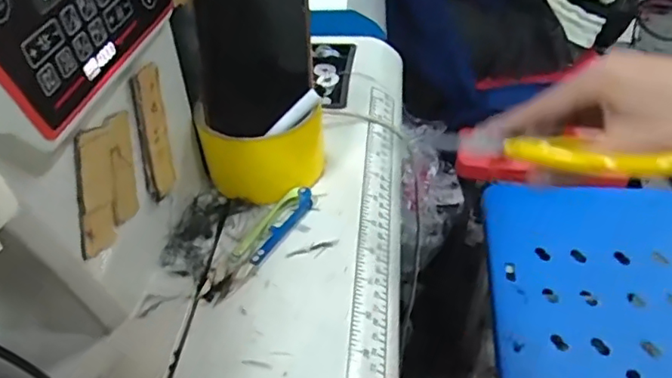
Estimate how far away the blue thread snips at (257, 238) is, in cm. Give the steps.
Edge pixels: (309, 188), (205, 302)
Real span ≈ 10.0 cm
Span in pixels = √((309 - 205)² + (302 - 188)²) = 154 px
Focal length ≈ 570 px
Depth = focal length · real span / span in pixels = 570 · 10.0 / 154 = 37.0 cm
